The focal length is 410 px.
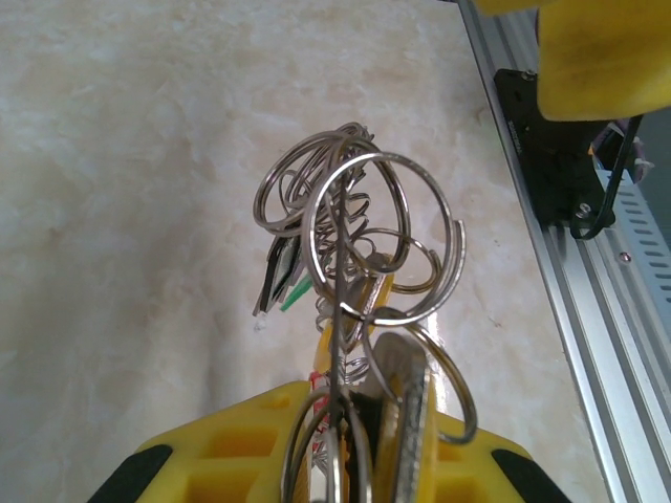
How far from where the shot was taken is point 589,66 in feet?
0.252

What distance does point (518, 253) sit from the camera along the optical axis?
1.081 ft

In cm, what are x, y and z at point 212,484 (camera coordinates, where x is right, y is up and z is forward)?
(-1.7, -3.3, 5.9)

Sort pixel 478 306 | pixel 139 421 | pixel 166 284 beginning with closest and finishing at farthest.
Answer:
pixel 139 421 < pixel 166 284 < pixel 478 306

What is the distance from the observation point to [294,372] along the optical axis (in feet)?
0.838

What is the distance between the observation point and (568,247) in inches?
13.44

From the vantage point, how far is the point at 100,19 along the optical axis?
39.7 cm

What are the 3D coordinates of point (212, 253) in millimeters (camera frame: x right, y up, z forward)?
(-81, 1, 288)

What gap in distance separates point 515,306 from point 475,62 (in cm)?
29.6

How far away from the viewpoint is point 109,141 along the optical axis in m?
0.324

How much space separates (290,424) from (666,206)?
1.500ft

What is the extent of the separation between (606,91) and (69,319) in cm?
28.3

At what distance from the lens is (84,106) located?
0.338 metres

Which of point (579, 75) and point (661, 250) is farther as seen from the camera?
point (661, 250)

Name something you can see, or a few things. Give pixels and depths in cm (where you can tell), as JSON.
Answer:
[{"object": "ring", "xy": [460, 393]}, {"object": "green tag", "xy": [296, 288]}, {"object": "aluminium rail", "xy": [608, 315], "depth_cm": 31.3}]

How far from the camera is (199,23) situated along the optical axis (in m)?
0.417

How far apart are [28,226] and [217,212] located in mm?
125

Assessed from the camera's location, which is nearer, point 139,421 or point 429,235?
point 139,421
